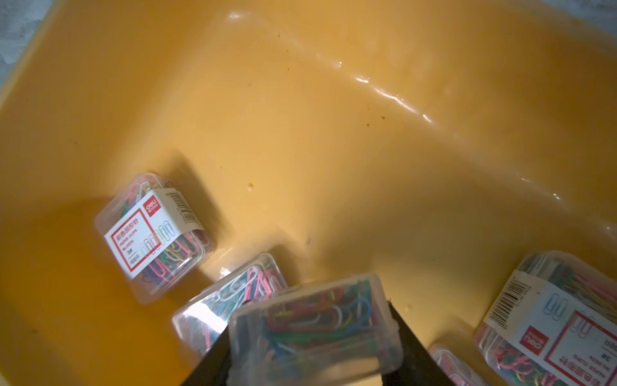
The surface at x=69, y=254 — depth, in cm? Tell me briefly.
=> Relative to the camera, the surface at x=69, y=254 sits at a depth of 14.7 cm.
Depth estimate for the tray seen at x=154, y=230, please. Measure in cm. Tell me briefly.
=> From the lens, the tray seen at x=154, y=230 is about 14.0 cm away.
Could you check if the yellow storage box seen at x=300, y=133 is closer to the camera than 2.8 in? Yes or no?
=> No
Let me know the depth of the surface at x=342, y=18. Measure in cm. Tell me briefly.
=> Seen from the camera, the surface at x=342, y=18 lies at a depth of 13.4 cm.
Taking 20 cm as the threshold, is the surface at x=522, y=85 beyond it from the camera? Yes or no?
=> No
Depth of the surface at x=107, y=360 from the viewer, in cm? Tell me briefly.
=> The camera is separated from the surface at x=107, y=360 by 12.1 cm.
